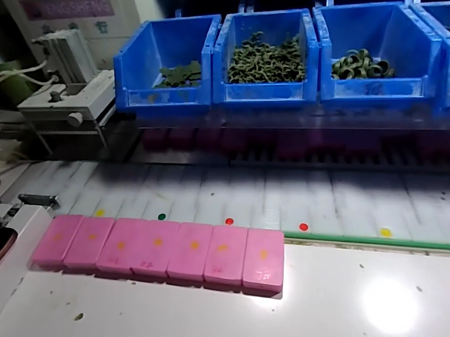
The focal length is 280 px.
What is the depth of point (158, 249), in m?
0.344
